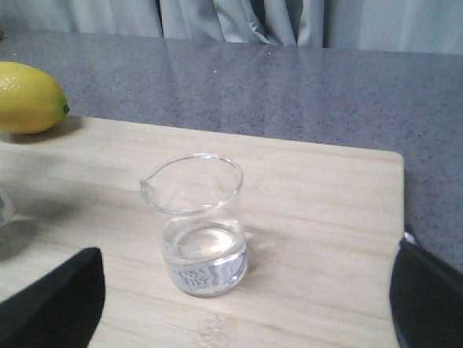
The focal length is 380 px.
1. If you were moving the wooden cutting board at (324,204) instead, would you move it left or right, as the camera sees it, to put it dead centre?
Left
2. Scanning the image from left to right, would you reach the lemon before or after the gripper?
Before
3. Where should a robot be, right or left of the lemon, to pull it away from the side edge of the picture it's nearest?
Right
